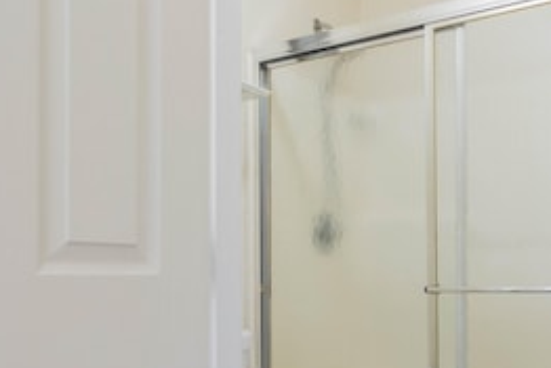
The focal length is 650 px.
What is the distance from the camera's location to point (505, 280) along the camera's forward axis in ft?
6.75

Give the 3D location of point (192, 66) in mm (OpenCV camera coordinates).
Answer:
(-127, -181, 1094)

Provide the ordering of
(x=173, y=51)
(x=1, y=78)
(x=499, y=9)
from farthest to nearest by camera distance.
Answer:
(x=499, y=9) → (x=173, y=51) → (x=1, y=78)

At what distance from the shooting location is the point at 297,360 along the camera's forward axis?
7.87 ft

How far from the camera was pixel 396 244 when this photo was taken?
2.28 m

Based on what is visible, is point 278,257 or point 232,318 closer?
point 232,318

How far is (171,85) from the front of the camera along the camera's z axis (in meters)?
1.06

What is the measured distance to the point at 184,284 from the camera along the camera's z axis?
1.04 m

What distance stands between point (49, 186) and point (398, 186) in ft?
5.24

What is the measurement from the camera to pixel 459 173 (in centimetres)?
217

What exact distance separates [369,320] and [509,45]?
1.06 meters

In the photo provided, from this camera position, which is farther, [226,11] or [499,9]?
[499,9]

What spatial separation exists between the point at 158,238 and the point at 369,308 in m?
1.46

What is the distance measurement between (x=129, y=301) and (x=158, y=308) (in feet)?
0.18

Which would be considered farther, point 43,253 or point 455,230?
point 455,230

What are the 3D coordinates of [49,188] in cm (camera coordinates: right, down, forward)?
(-29, 1, 89)

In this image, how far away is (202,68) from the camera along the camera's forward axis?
1113 millimetres

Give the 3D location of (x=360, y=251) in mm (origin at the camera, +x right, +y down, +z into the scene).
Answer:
(320, 255, 2360)

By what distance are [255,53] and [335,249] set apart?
0.79m

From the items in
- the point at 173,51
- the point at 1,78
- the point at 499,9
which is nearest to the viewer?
the point at 1,78

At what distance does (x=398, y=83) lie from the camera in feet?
7.67

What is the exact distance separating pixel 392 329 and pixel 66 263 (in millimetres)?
1595

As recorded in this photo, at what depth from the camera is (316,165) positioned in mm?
2481
